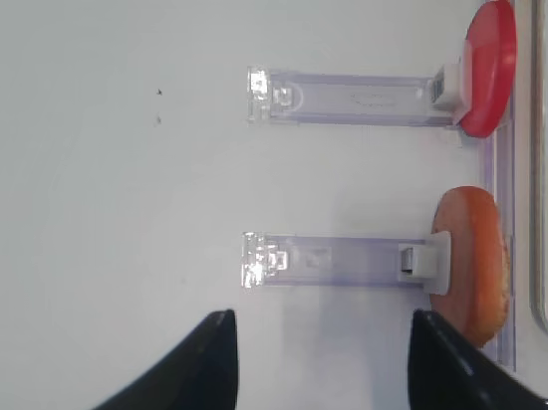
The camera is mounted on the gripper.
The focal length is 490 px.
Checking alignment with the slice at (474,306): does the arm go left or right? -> For the slice at (474,306), it's right.
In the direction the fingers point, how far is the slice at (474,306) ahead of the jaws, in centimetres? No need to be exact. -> 11 centimetres or so.
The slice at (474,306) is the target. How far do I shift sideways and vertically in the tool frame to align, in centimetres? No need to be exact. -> Move 8 centimetres to the right and 6 centimetres down.
